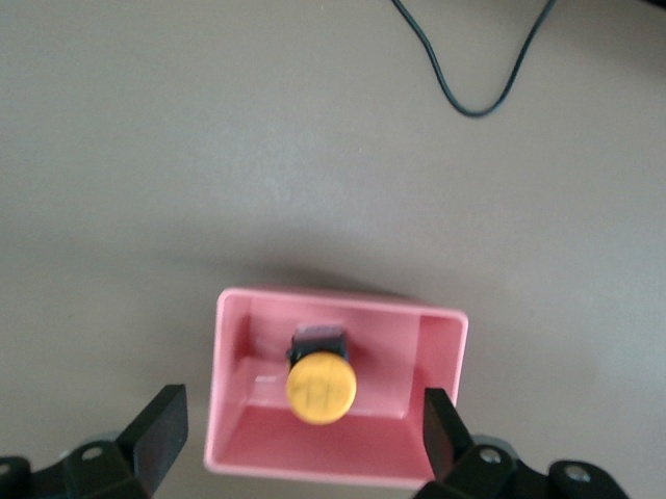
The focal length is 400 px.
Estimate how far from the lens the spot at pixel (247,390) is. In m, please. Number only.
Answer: 0.302
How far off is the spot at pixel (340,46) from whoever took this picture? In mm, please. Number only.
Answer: 287
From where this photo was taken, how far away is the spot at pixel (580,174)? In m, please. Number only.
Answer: 0.303
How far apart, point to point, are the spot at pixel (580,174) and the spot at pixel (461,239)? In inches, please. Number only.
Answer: 4.1
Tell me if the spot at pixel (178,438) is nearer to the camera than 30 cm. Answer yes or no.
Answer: yes
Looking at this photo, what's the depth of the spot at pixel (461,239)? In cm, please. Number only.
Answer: 30.3
